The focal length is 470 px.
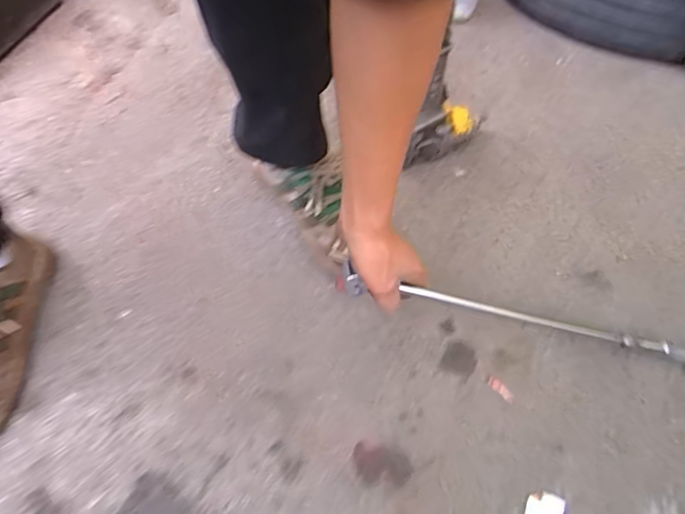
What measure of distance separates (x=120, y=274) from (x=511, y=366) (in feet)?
1.669

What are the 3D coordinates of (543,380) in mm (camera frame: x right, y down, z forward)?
(234, 145, 557)

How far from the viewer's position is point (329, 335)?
1.862 ft

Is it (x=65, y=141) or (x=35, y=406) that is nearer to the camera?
(x=35, y=406)

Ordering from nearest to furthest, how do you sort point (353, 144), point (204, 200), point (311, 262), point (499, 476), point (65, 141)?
point (353, 144) < point (499, 476) < point (311, 262) < point (204, 200) < point (65, 141)

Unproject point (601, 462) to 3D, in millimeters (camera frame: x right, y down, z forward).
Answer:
(274, 217, 505)

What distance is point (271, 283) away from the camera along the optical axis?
0.609 meters

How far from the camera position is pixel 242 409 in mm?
522

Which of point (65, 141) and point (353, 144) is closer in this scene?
point (353, 144)

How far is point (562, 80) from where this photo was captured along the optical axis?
1.022 metres

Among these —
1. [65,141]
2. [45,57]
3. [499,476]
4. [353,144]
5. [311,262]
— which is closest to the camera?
[353,144]

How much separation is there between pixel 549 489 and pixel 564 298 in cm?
25.2

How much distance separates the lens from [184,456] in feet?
1.597

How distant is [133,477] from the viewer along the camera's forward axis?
475 mm

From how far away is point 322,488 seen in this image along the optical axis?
0.476 meters

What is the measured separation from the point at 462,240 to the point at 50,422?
1.835ft

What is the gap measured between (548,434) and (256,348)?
0.341 m

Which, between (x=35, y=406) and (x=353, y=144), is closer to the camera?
(x=353, y=144)

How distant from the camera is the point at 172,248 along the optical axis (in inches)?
25.18

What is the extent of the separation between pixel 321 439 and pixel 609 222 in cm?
54.8

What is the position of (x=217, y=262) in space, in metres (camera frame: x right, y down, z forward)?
(-0.164, 0.007, 0.621)

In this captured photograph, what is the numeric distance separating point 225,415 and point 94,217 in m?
0.368

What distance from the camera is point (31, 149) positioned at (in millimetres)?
753
